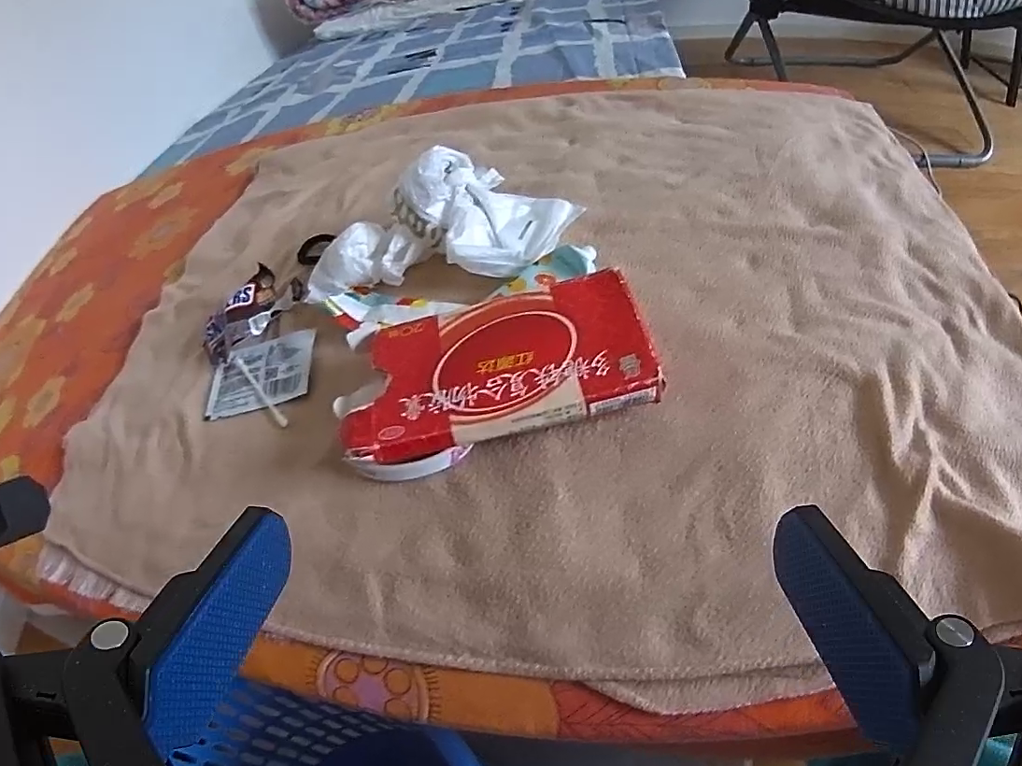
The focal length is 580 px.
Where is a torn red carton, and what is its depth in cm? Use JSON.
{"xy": [521, 361], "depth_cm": 26.9}
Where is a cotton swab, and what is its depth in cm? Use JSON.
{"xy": [246, 370], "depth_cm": 33.9}
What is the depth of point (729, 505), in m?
0.234
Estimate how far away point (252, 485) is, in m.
0.281
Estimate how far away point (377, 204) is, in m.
0.456
